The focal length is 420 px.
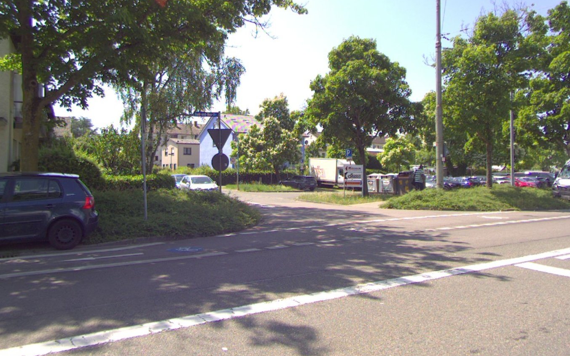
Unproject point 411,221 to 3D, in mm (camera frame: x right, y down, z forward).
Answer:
(3595, 1197, 12375)

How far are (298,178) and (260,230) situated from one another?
29.9 metres

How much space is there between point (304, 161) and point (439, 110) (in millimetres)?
34176

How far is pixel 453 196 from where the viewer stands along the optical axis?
1966cm

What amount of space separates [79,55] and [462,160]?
63216 millimetres

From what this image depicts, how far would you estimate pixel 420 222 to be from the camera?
1223 cm

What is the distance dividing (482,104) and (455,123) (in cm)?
224

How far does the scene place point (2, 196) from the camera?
7.35 m

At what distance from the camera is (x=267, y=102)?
45.0 metres

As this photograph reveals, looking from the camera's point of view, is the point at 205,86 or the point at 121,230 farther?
the point at 205,86

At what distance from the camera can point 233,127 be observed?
55.9 m

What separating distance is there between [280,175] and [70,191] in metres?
43.5

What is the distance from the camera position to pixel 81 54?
9.55 meters

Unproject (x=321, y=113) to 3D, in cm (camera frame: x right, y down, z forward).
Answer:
(215, -380, 2553)

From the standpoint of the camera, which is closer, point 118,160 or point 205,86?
point 205,86

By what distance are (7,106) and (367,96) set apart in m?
18.8

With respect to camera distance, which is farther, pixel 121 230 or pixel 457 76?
pixel 457 76

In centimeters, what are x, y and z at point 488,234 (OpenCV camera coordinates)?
(463, 123, 1005)

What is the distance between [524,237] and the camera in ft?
31.2

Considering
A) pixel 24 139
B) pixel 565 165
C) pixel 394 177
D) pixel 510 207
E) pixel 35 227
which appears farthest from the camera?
pixel 394 177

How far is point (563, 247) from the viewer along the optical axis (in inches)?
333

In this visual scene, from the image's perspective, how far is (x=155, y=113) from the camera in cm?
1609

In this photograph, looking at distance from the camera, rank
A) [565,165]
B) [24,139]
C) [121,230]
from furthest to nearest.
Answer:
[565,165] > [24,139] > [121,230]
